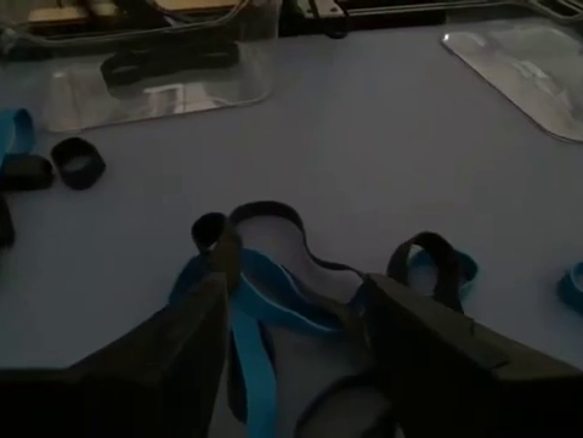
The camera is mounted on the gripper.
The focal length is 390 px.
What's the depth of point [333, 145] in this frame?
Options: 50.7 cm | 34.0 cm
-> 34.0 cm
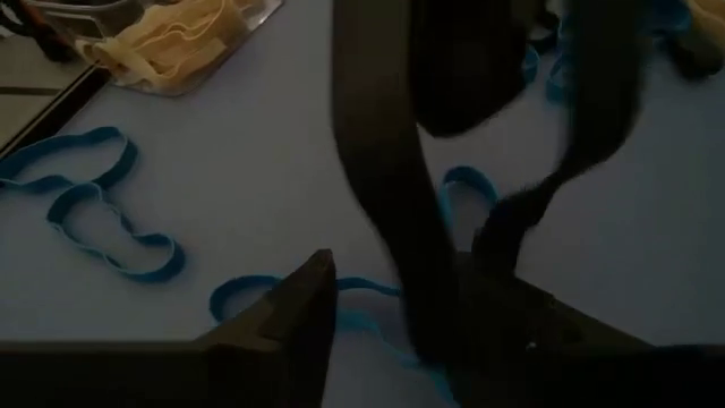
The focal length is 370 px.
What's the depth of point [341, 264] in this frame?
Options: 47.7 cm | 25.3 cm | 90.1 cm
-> 25.3 cm
